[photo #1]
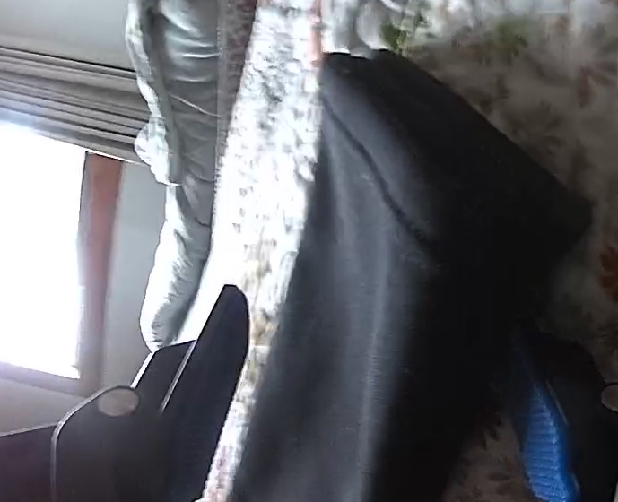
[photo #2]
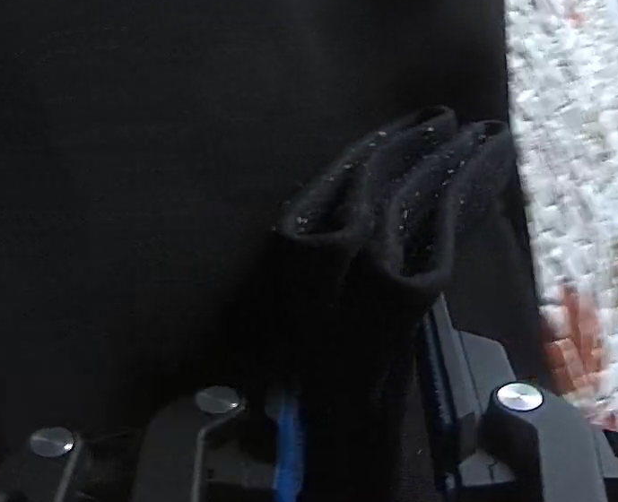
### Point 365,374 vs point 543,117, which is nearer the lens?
Point 365,374

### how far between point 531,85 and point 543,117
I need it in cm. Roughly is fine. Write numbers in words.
Two centimetres

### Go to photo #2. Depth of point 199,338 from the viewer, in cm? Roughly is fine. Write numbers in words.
Eleven centimetres

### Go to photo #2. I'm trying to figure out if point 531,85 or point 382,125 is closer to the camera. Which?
Point 382,125

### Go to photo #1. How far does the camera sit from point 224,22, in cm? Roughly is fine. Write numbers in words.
Seventy-one centimetres

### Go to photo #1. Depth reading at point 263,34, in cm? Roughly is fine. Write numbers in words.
Fifty-four centimetres

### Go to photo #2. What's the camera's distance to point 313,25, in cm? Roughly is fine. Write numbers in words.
Fourteen centimetres

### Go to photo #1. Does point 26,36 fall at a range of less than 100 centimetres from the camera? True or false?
False

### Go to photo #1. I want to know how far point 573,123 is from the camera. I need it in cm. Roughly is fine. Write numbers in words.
Ten centimetres

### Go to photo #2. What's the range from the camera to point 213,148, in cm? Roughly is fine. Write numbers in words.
Eleven centimetres

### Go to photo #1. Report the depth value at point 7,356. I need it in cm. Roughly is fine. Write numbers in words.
Two hundred sixty-eight centimetres

